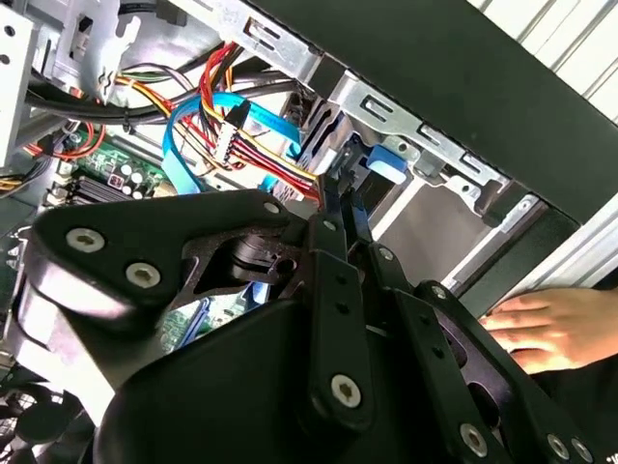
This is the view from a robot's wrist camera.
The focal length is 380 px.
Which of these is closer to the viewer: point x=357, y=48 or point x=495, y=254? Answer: point x=357, y=48
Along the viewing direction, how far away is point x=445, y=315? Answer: 11.2 cm
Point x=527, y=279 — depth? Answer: 40.5 cm
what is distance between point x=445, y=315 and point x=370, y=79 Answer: 8.1 cm
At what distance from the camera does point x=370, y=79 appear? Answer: 13.0 cm
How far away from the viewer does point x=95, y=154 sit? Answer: 29.8 cm
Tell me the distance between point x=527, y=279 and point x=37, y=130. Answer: 45.4 cm
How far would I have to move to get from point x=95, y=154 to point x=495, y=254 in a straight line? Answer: 29.1 cm
